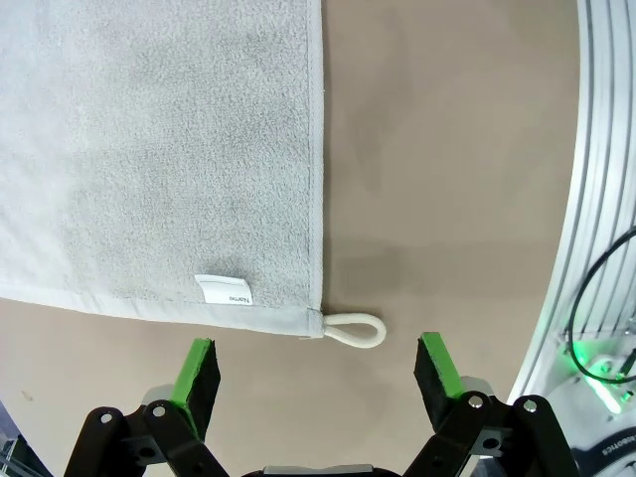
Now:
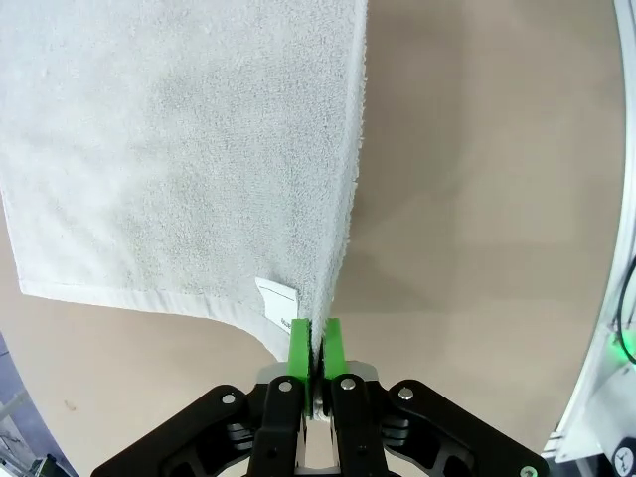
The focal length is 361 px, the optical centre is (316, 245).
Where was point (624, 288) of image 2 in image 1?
[578, 299]
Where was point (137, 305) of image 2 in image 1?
[75, 306]
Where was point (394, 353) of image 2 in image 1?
[310, 362]
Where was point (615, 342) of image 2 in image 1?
[566, 352]
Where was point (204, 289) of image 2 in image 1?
[130, 294]
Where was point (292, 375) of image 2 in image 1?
[169, 399]
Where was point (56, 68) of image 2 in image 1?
out of view
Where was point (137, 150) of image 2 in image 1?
[65, 160]
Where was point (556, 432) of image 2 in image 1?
hidden
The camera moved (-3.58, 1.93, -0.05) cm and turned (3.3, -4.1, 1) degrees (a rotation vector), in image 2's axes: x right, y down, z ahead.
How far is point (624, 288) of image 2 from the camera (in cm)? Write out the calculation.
In image 1: (578, 299)
Lens distortion: too large to triangulate
Depth by eye: about 30.5 cm
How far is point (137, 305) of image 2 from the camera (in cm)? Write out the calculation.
In image 1: (75, 306)
Lens distortion: too large to triangulate
Depth by eye: about 24.4 cm
